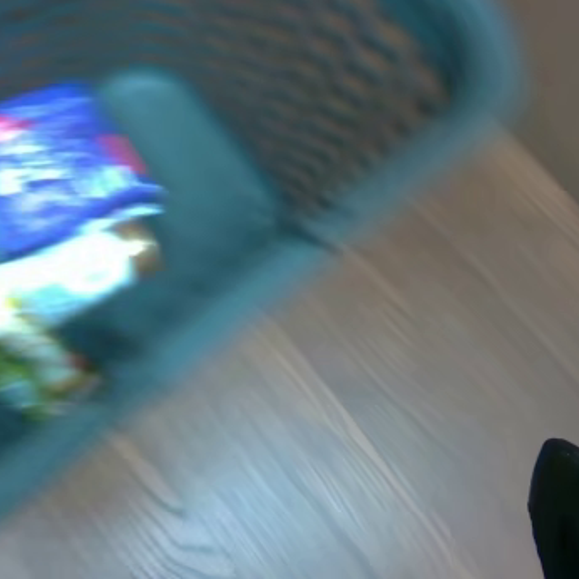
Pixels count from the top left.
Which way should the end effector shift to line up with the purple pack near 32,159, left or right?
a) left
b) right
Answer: a
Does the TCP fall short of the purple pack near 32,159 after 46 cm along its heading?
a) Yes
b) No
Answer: b
